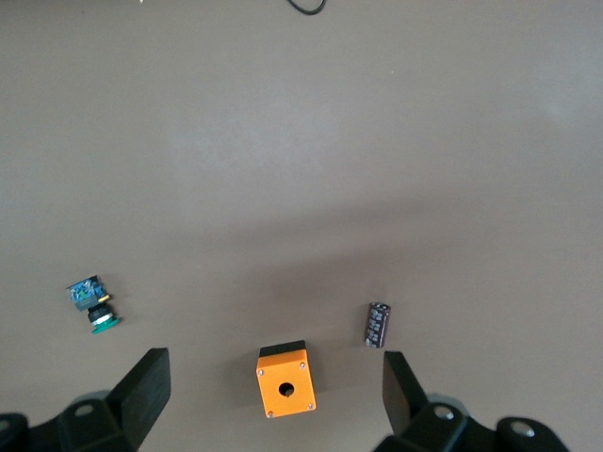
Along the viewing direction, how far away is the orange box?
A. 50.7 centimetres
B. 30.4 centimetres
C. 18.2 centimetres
A.

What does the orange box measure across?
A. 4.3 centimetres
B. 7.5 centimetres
B.

